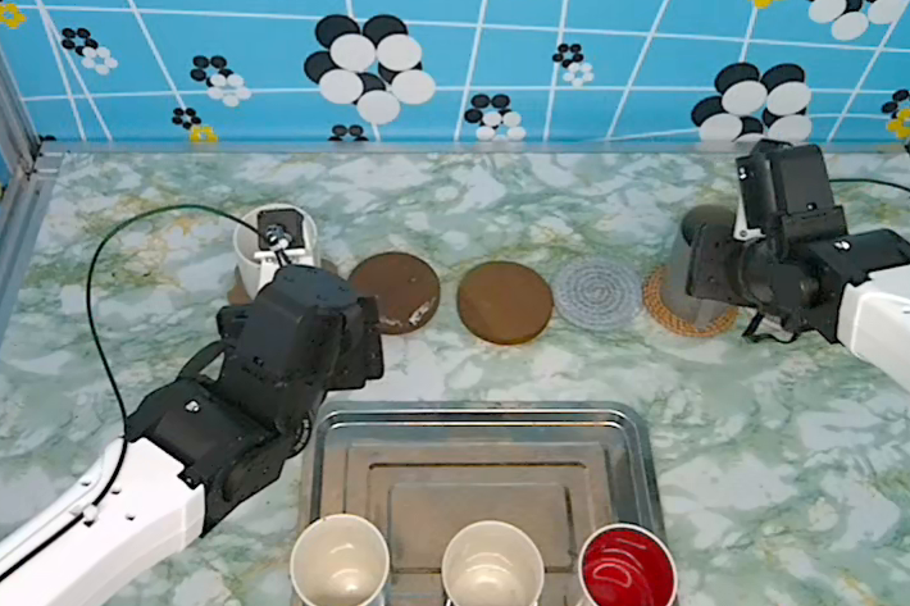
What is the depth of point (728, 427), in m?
0.976
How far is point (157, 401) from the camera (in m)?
0.575
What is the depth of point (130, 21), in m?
1.121
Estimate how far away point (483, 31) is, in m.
1.144
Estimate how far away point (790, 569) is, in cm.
88.2
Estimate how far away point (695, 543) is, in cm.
89.9
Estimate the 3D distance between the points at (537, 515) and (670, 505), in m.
0.132
